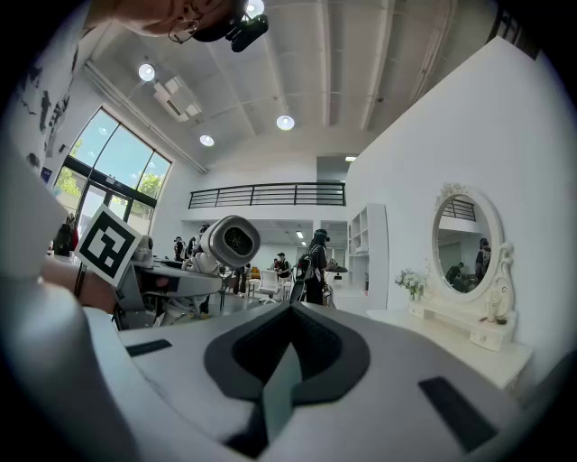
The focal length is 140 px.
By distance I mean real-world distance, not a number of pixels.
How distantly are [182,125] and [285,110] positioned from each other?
420.5cm

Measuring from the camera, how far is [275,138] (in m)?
4.781

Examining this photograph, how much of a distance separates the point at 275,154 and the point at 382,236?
16.110 feet

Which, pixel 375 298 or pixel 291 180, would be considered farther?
pixel 291 180

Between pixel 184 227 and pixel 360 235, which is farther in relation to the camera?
pixel 184 227

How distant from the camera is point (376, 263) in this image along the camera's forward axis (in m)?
1.423

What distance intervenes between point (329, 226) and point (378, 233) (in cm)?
274.3

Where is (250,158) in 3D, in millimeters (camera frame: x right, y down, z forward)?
(-1634, -3047, 5010)

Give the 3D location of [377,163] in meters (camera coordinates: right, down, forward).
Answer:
(1.297, -1.040, 1.707)

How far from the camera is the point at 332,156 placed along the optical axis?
4.460 m

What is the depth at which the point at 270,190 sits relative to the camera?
4473 mm

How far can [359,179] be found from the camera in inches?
103.50

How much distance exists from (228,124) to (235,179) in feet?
7.130

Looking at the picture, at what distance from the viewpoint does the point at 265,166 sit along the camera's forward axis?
4784 millimetres

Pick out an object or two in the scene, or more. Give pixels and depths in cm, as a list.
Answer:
- hair dryer [229,241]: 17.5 cm

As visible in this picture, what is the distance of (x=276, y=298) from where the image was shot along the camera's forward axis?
11.551 feet

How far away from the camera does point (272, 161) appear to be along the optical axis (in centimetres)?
480.4

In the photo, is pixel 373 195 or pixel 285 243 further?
pixel 285 243
